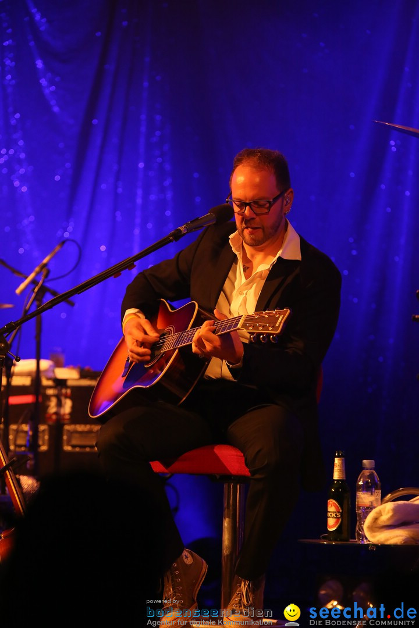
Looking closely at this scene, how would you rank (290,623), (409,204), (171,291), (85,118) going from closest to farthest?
(290,623), (171,291), (409,204), (85,118)

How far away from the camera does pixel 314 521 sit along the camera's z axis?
743 centimetres

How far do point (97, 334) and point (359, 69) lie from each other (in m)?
2.34

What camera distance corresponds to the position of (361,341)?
749 cm

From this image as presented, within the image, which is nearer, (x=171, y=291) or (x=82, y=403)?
(x=171, y=291)

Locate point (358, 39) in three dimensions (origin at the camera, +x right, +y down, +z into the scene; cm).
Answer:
(79, -146, 766)

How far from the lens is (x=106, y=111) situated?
8789 mm

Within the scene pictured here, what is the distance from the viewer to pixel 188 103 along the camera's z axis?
332 inches

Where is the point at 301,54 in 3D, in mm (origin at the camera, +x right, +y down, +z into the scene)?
(500, -1418, 7871)

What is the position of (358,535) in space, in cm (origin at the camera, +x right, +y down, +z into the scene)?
(62, 91, 596)

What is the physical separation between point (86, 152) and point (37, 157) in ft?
1.17

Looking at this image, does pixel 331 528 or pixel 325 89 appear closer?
pixel 331 528

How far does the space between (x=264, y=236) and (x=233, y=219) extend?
1.61 meters

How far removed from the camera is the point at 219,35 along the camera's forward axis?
327 inches

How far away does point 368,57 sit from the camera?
7602 mm

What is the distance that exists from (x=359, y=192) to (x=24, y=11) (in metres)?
2.75

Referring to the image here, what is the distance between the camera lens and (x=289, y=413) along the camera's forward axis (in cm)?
493

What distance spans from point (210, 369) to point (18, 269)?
3.86 m

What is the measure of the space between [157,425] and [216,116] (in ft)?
11.6

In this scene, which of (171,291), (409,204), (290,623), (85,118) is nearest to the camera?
(290,623)

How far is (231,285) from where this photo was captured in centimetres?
579

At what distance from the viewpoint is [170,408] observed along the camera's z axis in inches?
208

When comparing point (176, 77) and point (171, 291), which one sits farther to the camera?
point (176, 77)
